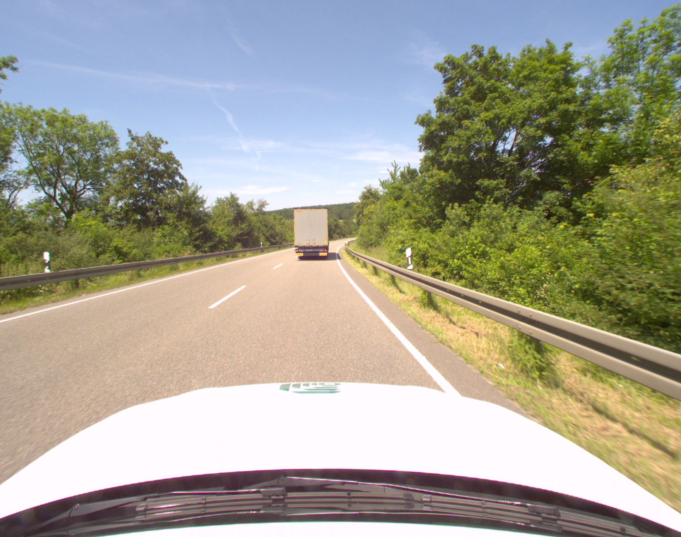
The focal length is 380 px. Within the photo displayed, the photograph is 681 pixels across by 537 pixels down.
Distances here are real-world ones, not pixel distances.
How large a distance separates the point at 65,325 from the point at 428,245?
13331 mm

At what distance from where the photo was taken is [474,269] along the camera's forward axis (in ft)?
42.6

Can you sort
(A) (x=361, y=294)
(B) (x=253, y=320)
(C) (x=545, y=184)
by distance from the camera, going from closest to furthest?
(B) (x=253, y=320) < (A) (x=361, y=294) < (C) (x=545, y=184)

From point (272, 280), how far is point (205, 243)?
20.2m

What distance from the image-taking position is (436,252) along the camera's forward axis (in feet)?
51.4

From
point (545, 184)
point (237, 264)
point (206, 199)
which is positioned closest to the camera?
point (545, 184)

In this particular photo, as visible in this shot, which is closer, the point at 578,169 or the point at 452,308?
the point at 452,308

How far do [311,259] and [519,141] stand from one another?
1752 centimetres

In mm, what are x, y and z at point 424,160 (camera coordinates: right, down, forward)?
(4758, -6149, 21916)

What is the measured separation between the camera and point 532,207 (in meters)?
17.1

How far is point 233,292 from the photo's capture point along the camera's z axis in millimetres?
11175

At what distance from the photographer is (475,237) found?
1403 centimetres

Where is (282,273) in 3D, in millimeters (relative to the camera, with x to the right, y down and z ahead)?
(-2789, 231, 17636)

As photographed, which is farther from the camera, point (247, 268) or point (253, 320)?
point (247, 268)

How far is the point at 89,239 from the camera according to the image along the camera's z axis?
18796 mm

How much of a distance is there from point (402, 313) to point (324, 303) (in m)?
2.09

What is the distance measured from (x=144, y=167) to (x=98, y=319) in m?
28.1

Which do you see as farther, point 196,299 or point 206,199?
point 206,199

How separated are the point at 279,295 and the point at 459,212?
834cm

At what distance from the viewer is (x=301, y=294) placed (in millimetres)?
10693

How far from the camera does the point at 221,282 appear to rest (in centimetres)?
1367

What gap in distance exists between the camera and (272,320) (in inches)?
285

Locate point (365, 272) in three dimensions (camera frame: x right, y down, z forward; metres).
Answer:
(1.01, 0.16, 16.80)
